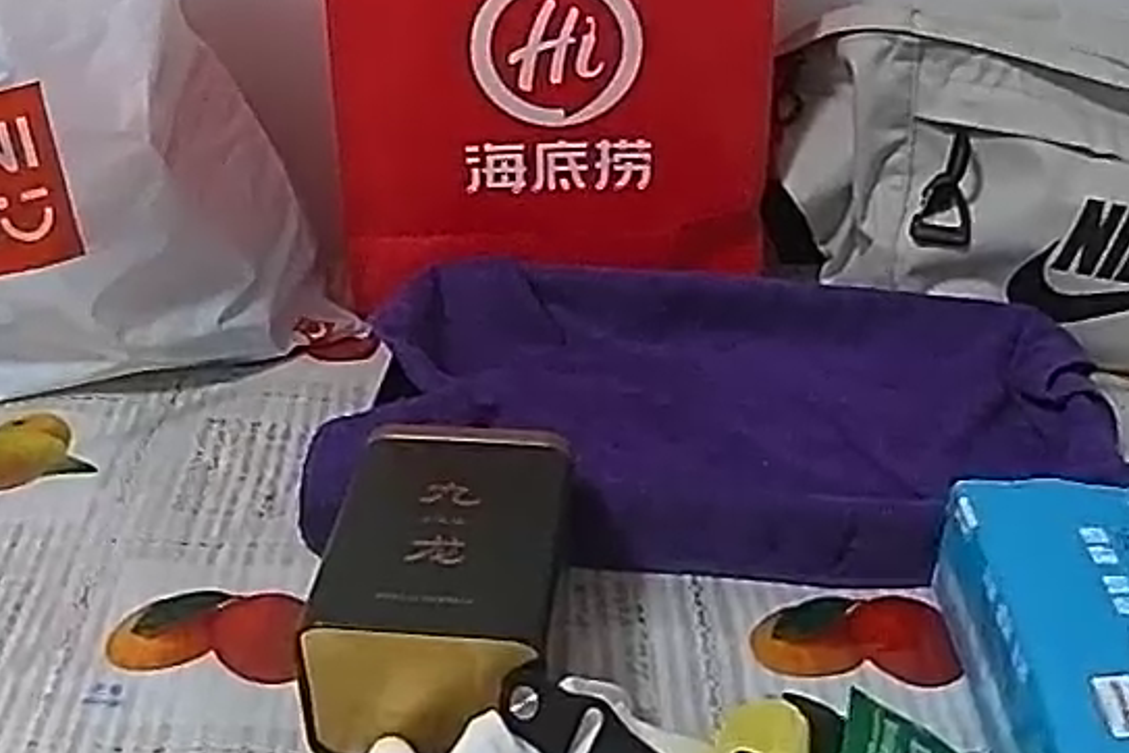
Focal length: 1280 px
What is the depth of the blue tissue pack relative to the red paper bag at 552,50, as seen from the camera: farther or closer? Closer.
is the purple towel at 745,425 left or right of the grey Nike pouch in this picture? Left.
To be horizontally centred in the wrist-camera photo, does the blue tissue pack need to move right or left? Left.
Horizontally speaking, does the white Miniso bag at 28,92 need to move left or right to be in the middle of the image? Right.
